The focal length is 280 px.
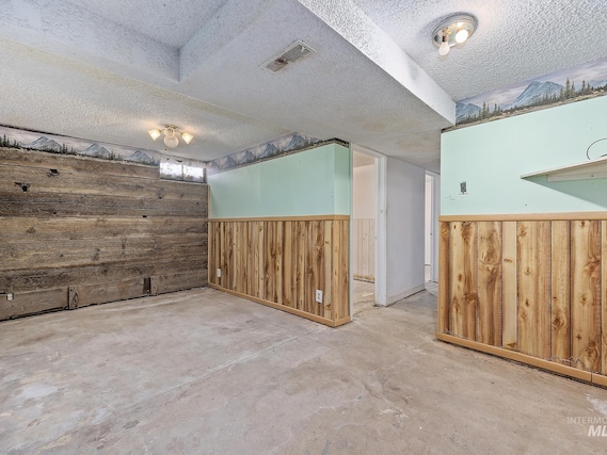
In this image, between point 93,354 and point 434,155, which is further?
point 434,155

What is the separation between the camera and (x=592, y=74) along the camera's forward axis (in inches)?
75.3

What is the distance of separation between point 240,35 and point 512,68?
197 cm

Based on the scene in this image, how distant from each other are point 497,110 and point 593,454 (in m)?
2.31

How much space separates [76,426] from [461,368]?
2.51m

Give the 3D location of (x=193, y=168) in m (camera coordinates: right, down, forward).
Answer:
(-1.95, -1.04, 4.90)

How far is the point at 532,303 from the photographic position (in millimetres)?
2128

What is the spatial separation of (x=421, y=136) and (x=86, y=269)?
15.0ft

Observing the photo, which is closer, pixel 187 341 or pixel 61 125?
pixel 187 341

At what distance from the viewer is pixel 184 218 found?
4692mm

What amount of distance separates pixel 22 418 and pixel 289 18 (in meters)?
2.58

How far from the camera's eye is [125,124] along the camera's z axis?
318cm

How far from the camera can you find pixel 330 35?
1.41 m

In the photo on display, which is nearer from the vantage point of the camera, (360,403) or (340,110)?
(360,403)

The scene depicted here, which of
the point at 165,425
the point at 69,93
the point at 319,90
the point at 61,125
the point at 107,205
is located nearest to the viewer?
the point at 165,425

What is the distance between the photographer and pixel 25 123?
316 cm

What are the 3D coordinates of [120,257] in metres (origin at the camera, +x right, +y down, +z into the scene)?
(-2.68, 0.44, 4.02)

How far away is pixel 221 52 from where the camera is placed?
1.56 meters

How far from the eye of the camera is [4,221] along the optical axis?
3228mm

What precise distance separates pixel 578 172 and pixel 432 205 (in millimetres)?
3646

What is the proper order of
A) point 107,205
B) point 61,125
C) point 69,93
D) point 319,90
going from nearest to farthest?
point 319,90 → point 69,93 → point 61,125 → point 107,205

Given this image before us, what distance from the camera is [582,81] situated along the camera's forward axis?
1.95 metres

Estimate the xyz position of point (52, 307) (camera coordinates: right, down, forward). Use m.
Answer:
(-3.17, 1.01, 3.49)
